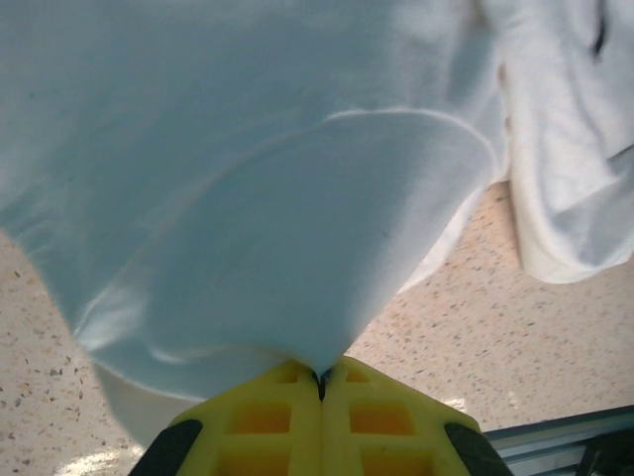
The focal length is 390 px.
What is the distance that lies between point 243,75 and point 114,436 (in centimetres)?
19.6

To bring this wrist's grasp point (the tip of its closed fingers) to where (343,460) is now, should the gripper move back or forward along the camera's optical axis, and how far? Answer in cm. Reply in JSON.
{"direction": "back", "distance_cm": 4.0}

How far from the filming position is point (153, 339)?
0.162 meters

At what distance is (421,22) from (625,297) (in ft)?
0.962

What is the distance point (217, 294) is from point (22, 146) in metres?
0.092

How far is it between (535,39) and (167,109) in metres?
0.170

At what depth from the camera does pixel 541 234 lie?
229 millimetres

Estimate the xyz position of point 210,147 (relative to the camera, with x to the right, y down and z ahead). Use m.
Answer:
(-0.044, -0.037, 0.160)

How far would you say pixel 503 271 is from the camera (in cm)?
26.0

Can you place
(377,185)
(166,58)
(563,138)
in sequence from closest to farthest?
(166,58) → (377,185) → (563,138)

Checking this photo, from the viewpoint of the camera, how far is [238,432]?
0.221 ft

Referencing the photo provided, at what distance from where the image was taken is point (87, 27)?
13.9 cm

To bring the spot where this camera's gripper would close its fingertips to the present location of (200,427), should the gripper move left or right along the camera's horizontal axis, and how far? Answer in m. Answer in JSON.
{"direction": "left", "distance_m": 0.020}

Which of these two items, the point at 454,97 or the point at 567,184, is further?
the point at 567,184

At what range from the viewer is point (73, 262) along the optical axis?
0.532ft

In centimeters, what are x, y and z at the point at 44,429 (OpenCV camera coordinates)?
(-13.6, 9.6, 19.1)

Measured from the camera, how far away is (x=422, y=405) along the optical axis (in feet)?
0.222

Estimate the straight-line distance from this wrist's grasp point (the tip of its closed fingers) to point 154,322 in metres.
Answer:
0.099

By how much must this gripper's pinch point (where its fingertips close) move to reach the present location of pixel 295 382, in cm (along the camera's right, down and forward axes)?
(-0.6, -0.5, -1.5)

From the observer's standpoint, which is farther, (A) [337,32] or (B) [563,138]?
(B) [563,138]

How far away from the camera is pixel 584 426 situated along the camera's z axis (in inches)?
14.05

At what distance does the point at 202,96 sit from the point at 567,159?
192 mm

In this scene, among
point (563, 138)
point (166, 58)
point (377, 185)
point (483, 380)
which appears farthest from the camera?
point (483, 380)

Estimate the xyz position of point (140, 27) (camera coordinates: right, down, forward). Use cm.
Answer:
(-6.6, -7.9, 14.3)

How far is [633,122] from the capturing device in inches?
8.83

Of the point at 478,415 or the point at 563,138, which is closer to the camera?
the point at 563,138
